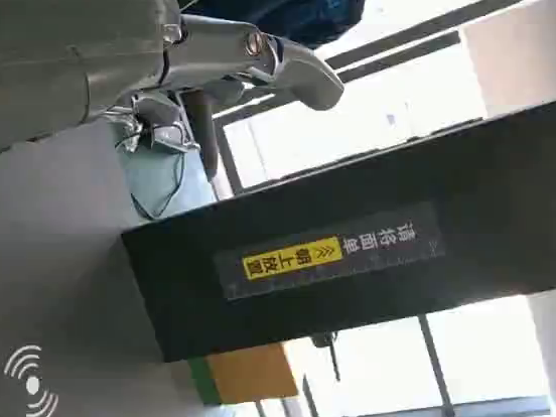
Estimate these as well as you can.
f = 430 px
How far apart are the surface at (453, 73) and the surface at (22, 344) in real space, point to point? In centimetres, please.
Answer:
Around 274.9 cm.
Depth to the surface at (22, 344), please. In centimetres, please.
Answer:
The camera is 28.9 cm from the surface at (22, 344).
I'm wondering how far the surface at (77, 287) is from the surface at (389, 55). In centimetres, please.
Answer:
Somewhere around 263.7 cm.
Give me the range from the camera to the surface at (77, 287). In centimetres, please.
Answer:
I'd say 36.5 cm.
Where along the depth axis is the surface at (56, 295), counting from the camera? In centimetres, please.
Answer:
The surface at (56, 295) sits about 33.7 cm away.
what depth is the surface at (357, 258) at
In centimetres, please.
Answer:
Maybe 41.3 cm.
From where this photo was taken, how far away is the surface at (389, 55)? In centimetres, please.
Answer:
About 266.0 cm from the camera.
